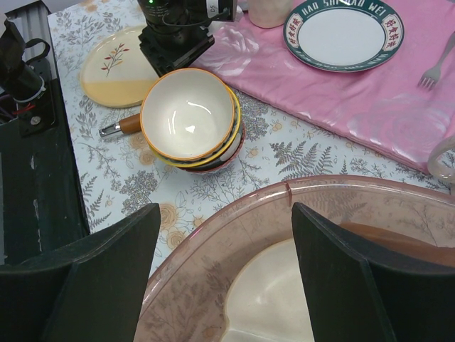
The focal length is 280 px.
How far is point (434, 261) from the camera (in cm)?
26.5
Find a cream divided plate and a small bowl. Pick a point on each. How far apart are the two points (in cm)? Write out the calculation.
Cream divided plate: pixel (266, 310), depth ~ 29.9 cm
Small bowl: pixel (188, 107), depth ~ 35.3 cm
Gap in the image plane ~ 24.8 cm
Depth gap = 35.3 - 29.9 = 5.4 cm
Distance = sqrt(gap in the image plane**2 + depth gap**2) = sqrt(24.8**2 + 5.4**2) = 25.4 cm
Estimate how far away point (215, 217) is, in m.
0.222
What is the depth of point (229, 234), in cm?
23.2
